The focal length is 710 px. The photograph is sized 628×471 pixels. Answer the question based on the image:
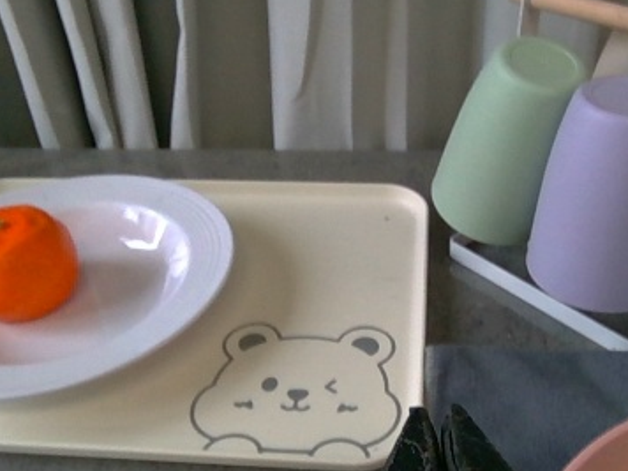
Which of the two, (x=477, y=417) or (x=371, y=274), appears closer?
(x=477, y=417)

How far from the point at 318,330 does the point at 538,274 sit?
14.0 cm

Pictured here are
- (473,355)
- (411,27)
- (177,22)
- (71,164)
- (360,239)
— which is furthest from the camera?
(71,164)

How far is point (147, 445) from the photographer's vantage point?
37.0 centimetres

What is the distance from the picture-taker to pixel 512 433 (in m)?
0.34

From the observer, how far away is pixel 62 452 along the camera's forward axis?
0.37m

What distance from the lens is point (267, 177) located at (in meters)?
0.61

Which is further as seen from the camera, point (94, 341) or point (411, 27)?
point (411, 27)

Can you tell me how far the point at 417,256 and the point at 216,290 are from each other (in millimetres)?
144

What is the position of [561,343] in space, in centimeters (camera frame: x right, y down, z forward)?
(14.9, 6.5, 40.7)

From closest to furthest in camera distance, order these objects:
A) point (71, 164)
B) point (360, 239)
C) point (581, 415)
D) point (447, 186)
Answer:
point (581, 415), point (447, 186), point (360, 239), point (71, 164)

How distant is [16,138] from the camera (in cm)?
71.0

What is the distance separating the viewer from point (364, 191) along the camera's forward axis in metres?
0.56

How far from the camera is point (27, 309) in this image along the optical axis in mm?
445

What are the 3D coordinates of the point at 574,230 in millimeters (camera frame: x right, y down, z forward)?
(130, -3, 341)

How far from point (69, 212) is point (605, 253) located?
14.78 inches

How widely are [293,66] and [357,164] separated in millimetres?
101

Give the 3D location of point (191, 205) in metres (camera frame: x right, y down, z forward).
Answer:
(-0.086, -0.021, 0.509)

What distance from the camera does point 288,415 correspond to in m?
0.38

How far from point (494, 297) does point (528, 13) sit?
0.18 meters

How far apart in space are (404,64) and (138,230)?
25.1 cm

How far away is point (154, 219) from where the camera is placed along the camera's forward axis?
510 mm
